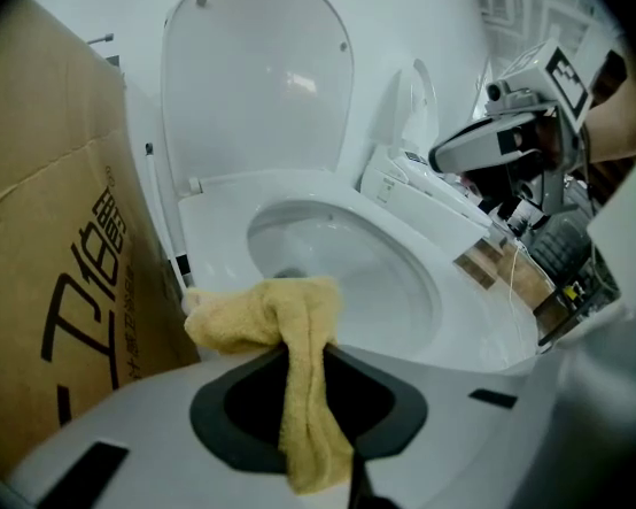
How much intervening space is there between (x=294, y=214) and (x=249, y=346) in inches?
11.99

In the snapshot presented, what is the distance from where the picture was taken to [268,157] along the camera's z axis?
0.291 m

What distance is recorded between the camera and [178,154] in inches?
7.37

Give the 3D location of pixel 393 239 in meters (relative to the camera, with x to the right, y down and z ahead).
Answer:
(0.134, -0.027, 0.299)

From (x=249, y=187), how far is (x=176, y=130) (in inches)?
5.63

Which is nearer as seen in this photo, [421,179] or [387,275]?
[387,275]

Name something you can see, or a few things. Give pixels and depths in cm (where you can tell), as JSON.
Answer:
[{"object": "seat", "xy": [450, 331]}, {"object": "yellow cloth", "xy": [269, 314], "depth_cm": 9.9}]

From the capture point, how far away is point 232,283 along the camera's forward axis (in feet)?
0.478

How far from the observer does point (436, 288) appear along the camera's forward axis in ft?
0.749

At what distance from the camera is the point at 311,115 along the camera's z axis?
0.948 feet

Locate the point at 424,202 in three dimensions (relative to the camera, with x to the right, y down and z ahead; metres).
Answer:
(0.450, -0.217, 0.666)

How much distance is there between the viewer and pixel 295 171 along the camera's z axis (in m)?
0.341

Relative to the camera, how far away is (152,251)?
0.995 feet

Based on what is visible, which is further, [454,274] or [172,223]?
[172,223]

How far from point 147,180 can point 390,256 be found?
2.050ft

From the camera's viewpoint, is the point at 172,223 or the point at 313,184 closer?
the point at 313,184

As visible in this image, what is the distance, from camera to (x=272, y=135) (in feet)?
0.884

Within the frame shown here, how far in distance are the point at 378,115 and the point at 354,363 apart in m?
1.022
